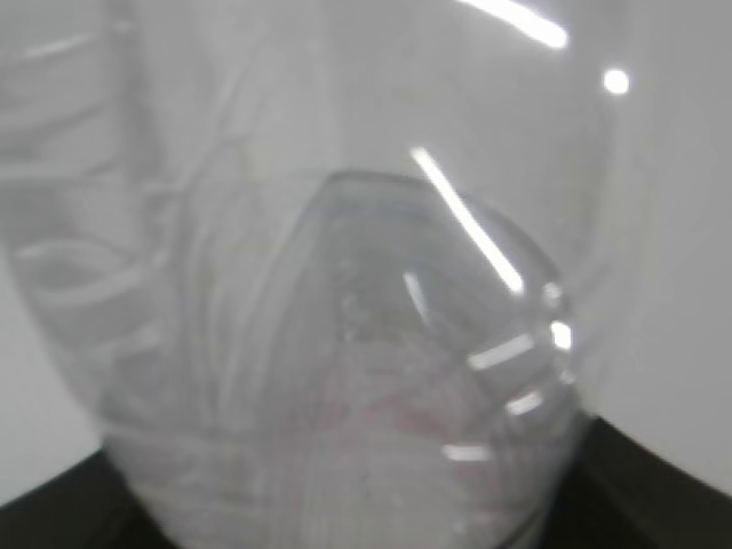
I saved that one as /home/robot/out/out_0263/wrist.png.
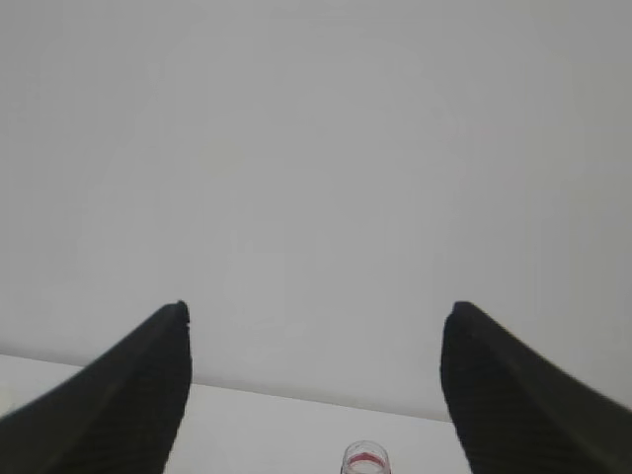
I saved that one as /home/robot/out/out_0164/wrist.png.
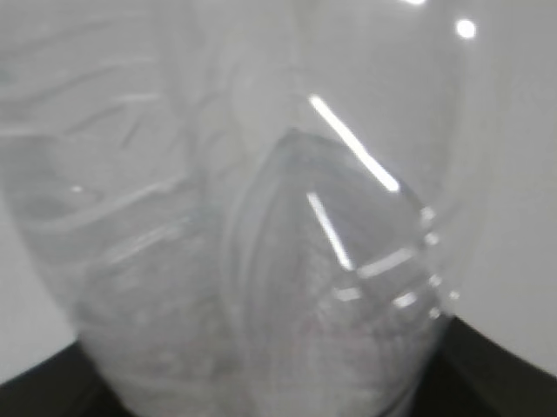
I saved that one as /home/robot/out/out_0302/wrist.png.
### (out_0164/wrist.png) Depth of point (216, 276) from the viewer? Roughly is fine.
It's 675 millimeters away.

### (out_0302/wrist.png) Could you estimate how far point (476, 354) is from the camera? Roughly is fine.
Estimated at 75 millimeters.

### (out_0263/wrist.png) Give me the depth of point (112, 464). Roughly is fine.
The camera is 77 millimeters from point (112, 464).

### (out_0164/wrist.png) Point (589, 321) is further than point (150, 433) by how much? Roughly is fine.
475 millimeters farther.

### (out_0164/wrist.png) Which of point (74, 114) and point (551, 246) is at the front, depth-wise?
Should be point (551, 246).

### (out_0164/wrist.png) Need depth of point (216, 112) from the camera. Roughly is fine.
Depth: 598 millimeters.

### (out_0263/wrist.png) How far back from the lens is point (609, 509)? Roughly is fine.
It's about 66 millimeters away.

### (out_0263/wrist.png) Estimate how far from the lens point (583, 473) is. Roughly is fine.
Estimated at 74 millimeters.

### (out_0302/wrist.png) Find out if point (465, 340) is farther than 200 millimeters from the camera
no

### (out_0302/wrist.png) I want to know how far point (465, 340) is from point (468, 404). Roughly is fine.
Straight line: 20 millimeters.

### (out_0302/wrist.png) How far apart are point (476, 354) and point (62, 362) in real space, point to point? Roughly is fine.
I'd say 71 millimeters.

